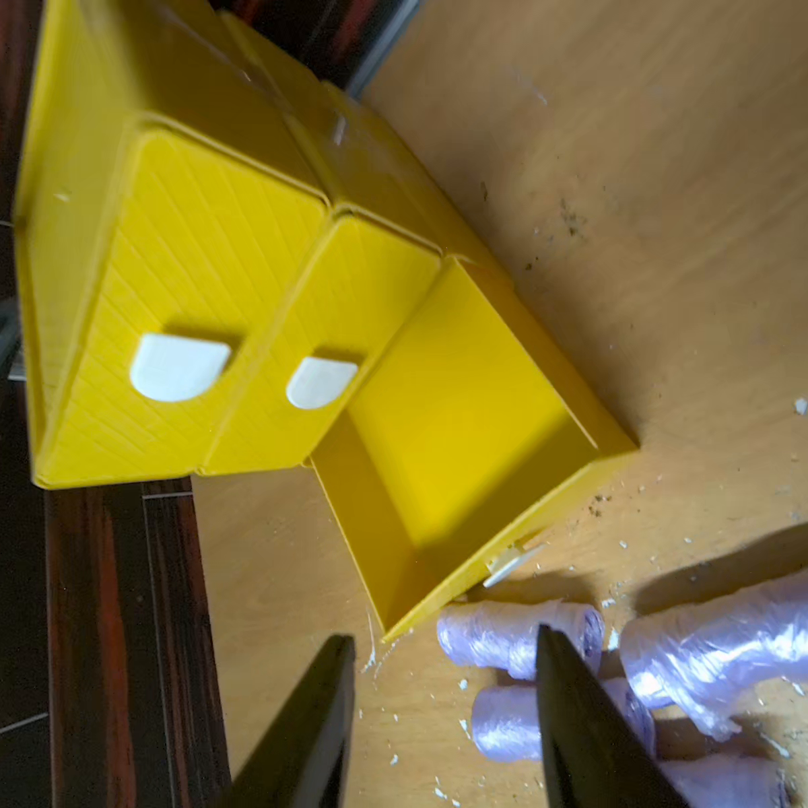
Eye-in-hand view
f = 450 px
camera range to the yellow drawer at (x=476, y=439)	12.6 inches.
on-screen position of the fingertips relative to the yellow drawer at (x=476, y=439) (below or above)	Below.
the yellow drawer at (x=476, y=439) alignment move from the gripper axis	1.1 inches to the right / 3.1 inches down.
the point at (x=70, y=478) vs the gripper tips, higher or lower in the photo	Higher.
